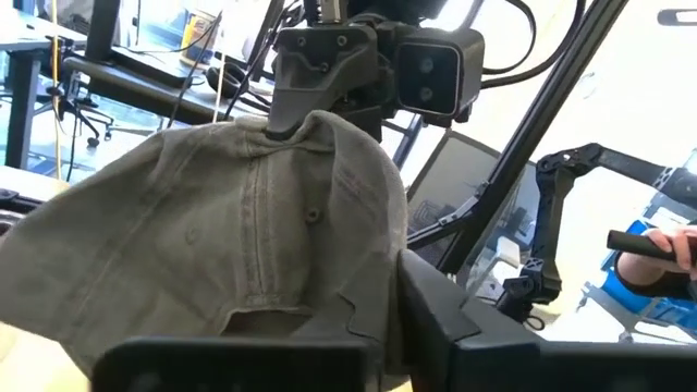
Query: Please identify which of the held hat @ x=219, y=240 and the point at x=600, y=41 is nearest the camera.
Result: The held hat @ x=219, y=240
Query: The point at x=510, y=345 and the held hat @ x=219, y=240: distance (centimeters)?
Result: ~12.4 centimeters
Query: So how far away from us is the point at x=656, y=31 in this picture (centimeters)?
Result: ~231.1 centimeters
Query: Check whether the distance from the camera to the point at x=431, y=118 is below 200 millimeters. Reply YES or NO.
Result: NO
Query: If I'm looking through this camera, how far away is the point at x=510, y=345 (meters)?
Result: ~0.038 meters
